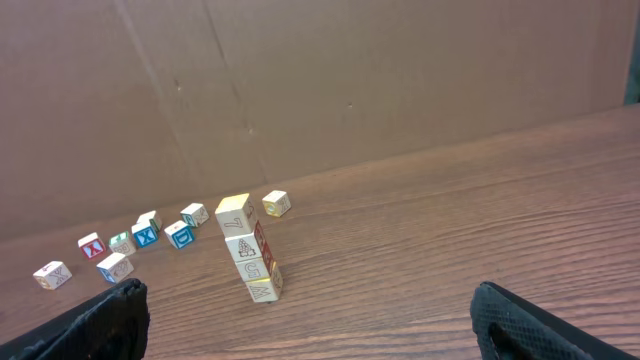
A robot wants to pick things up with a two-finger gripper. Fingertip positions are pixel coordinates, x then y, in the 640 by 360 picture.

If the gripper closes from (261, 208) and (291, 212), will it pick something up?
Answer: Yes

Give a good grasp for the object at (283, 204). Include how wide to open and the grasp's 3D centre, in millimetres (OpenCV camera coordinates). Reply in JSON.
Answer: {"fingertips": [[257, 214], [300, 202]], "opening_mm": 74, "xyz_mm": [-63, 49, 532]}

